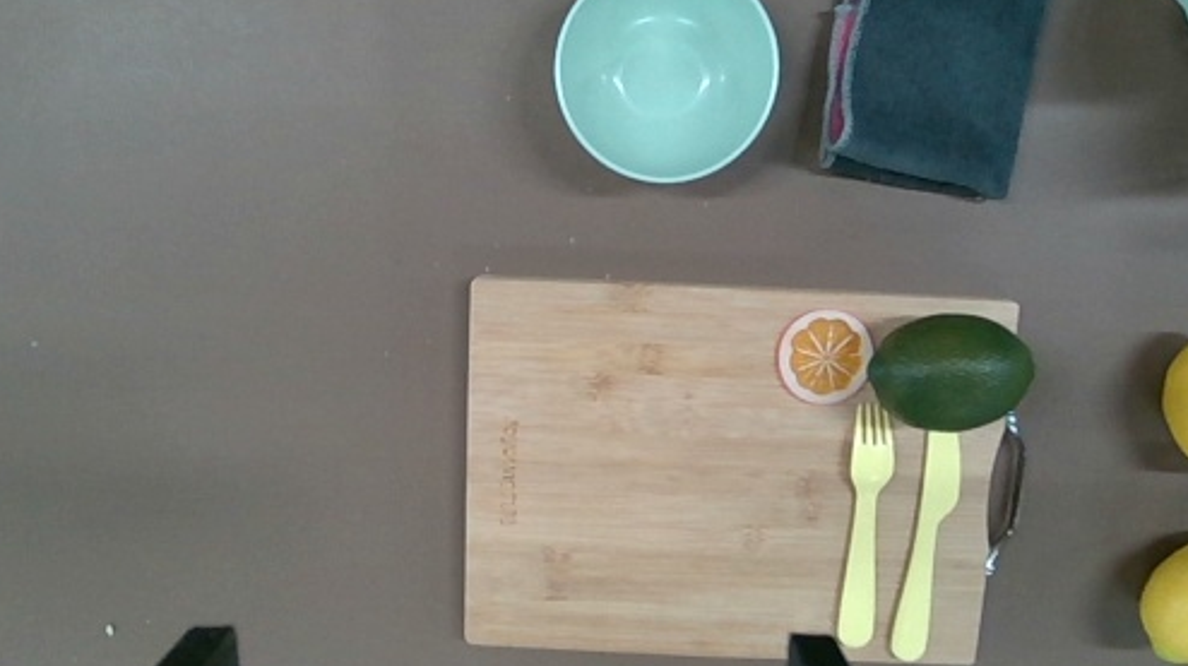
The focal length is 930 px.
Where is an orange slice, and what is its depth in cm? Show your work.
Location: (826, 347)
Endpoints: (777, 357), (869, 357)
Span in the image = 869 - 777 = 92 px
Actual span ~ 5.4 cm
Depth = focal length * actual span / span in the image = 930 * 5.4 / 92 = 54.6 cm
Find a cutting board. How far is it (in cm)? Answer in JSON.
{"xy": [660, 498], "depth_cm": 57.9}
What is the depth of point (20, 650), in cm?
62.1
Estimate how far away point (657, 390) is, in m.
0.567
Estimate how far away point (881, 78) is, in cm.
52.2
